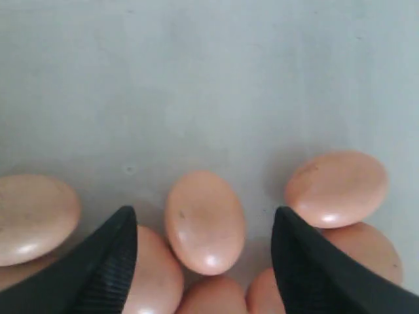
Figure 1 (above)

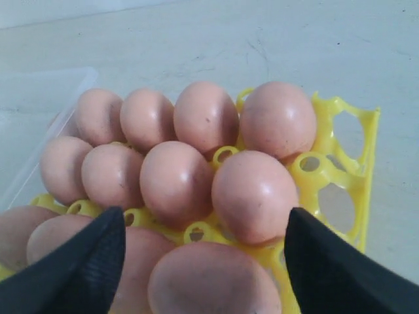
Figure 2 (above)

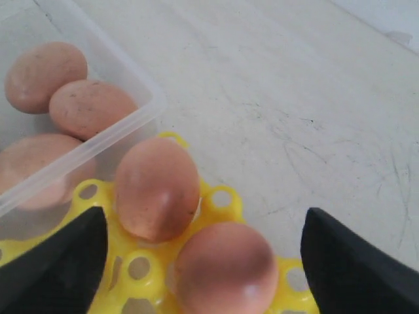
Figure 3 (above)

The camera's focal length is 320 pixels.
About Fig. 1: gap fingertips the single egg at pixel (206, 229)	0.042 meters
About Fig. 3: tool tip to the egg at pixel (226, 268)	0.017 meters
